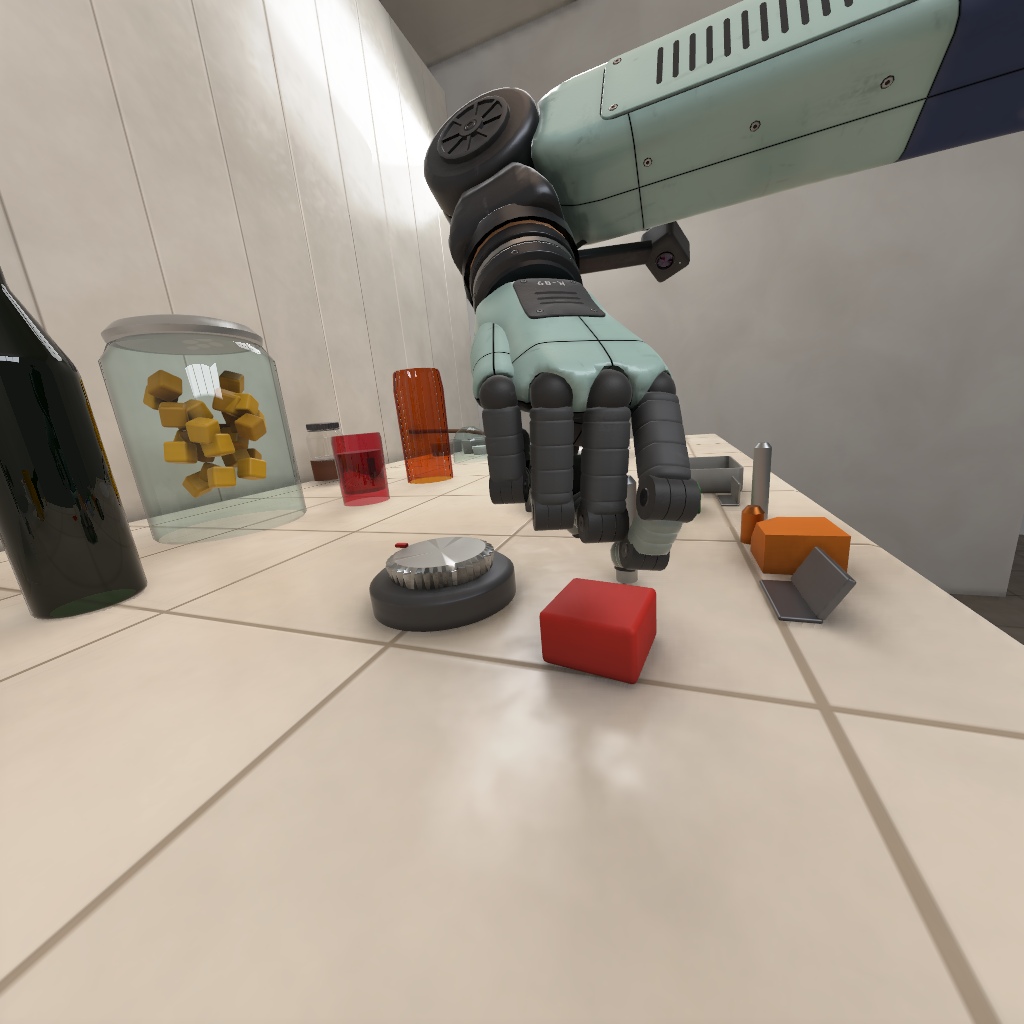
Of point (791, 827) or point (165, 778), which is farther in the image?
point (165, 778)

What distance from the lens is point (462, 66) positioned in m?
1.914

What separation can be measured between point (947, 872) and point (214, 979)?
0.193 metres

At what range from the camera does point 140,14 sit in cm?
76.1

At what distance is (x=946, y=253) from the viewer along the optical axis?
1.515 meters

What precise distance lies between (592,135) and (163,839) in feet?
1.120

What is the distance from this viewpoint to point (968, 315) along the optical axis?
1.536 meters

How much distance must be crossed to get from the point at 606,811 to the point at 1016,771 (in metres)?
0.138

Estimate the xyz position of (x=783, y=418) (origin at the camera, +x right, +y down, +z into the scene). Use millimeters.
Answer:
(1226, -422, 1822)

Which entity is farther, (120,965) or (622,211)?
(622,211)

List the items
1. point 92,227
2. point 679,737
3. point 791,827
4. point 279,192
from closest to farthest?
point 791,827
point 679,737
point 92,227
point 279,192

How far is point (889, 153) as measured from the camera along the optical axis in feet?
0.611

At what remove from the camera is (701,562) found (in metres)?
0.328

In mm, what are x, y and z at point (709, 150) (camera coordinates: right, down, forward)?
(95, -174, 194)

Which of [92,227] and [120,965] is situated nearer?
[120,965]

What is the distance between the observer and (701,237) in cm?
176.0

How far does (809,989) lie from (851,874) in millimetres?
34

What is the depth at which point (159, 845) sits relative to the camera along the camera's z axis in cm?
13.6

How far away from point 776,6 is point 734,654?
29.2 cm

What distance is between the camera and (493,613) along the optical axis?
27.3 centimetres

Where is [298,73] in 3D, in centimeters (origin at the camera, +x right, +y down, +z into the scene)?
(-57.5, -118.1, 108.7)

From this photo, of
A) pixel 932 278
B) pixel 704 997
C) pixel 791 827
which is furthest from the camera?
pixel 932 278

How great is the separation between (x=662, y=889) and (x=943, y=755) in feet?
0.384
